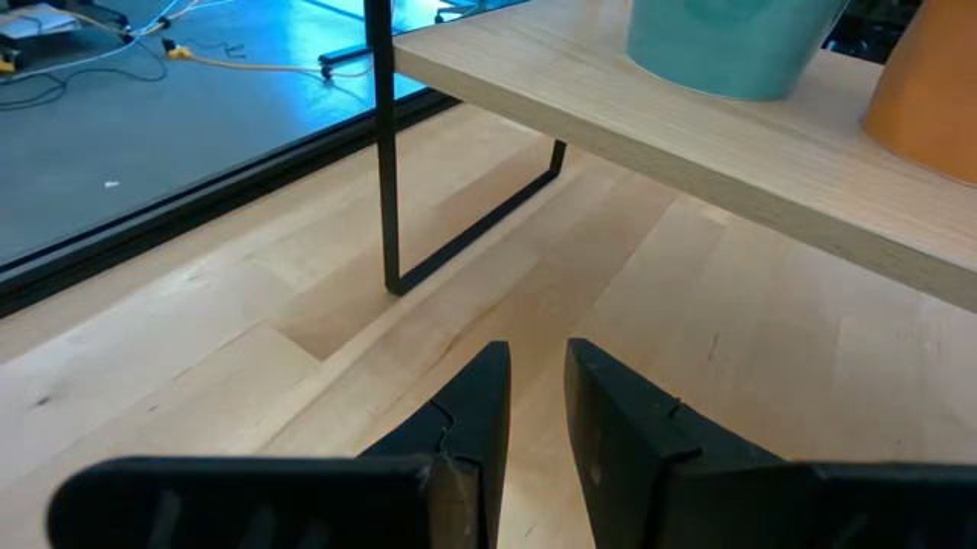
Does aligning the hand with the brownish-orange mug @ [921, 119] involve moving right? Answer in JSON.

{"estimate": true}

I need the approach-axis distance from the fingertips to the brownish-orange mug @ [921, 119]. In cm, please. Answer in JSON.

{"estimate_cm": 8.1}

